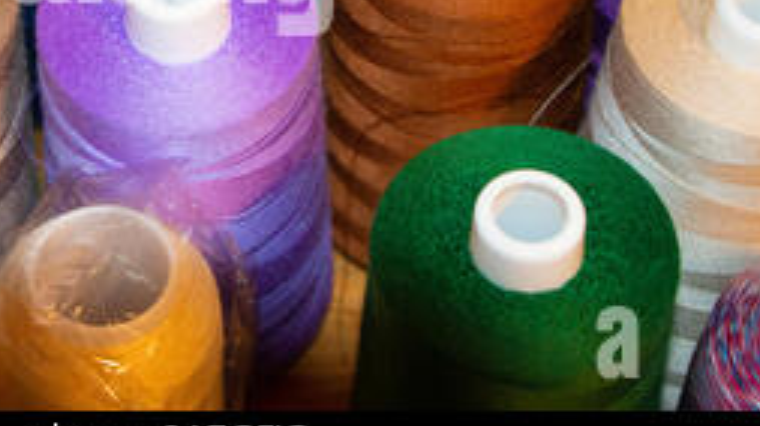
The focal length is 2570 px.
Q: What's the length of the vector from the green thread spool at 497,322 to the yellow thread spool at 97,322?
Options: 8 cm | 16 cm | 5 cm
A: 8 cm
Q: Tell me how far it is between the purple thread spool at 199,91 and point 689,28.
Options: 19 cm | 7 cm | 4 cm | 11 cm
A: 11 cm
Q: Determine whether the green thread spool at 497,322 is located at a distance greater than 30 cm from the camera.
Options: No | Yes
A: Yes
